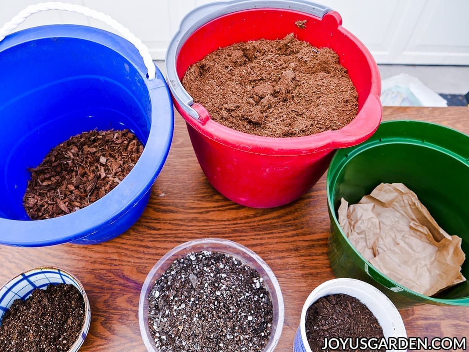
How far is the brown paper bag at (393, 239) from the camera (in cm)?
68.8
